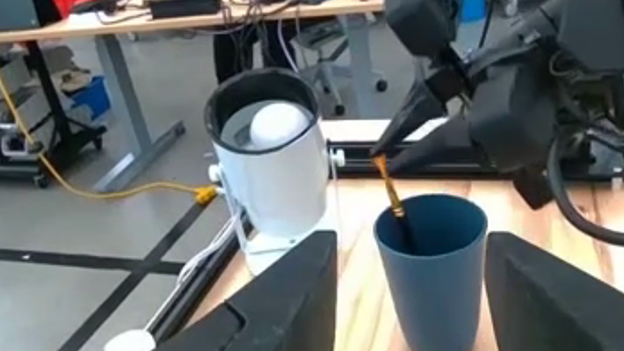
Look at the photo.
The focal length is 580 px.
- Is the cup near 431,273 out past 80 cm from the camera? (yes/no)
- No
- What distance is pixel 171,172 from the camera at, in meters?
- 2.828 m
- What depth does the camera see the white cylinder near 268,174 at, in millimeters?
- 529 mm
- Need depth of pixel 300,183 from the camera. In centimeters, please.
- 55.0 cm
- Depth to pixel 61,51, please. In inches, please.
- 119.0 in
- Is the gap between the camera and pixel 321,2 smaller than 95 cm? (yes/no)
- No
